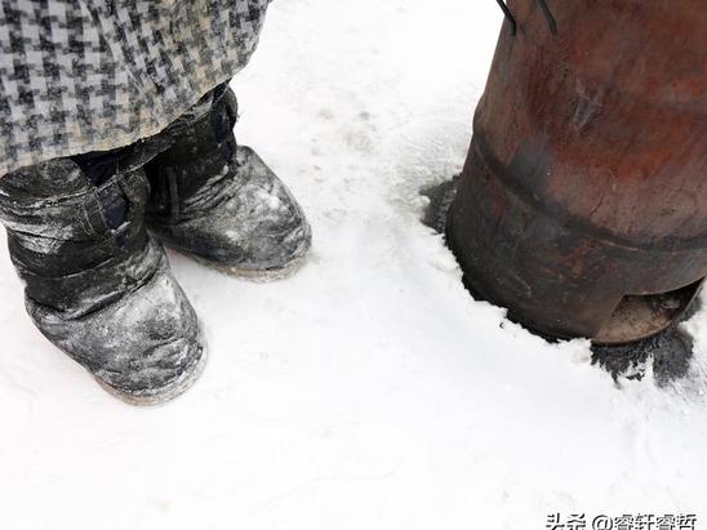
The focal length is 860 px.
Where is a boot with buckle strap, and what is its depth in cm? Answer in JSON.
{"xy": [101, 275], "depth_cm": 105.4}
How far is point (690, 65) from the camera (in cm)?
85.8
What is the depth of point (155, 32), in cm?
82.0
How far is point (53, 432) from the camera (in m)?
1.107
